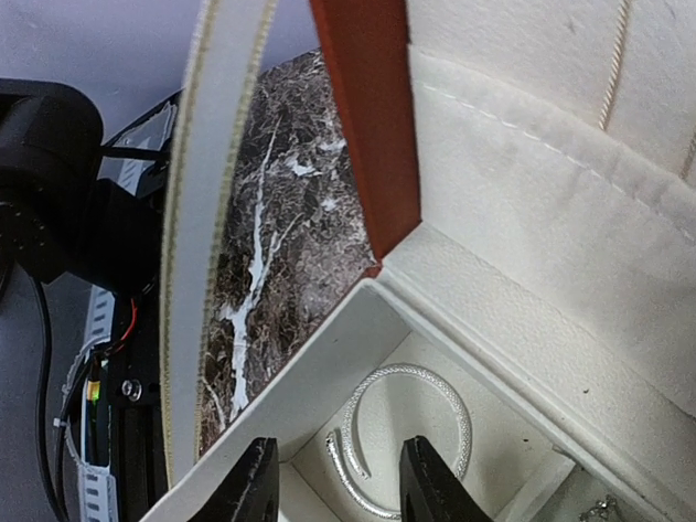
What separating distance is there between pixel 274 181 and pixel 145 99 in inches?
9.86

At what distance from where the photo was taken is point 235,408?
6.86 inches

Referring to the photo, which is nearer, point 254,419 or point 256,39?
point 256,39

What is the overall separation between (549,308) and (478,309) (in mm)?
19

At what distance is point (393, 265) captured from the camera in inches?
4.16

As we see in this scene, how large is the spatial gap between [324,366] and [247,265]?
0.360 ft

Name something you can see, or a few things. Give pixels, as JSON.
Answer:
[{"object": "silver bracelet hoop", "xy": [411, 371]}]

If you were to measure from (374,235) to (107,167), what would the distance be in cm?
36.1

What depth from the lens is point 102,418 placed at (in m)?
0.208

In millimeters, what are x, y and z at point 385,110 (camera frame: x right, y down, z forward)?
(8, -31, 74)

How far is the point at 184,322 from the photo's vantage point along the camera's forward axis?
0.225 feet

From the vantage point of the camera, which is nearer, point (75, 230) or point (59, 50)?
point (75, 230)

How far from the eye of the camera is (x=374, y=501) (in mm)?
128

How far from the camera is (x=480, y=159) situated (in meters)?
0.072

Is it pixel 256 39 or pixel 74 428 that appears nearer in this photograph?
pixel 256 39

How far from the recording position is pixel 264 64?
31.3cm

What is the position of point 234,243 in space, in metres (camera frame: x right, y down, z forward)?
(-0.068, -0.011, 0.220)

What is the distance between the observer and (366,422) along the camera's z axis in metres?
0.144
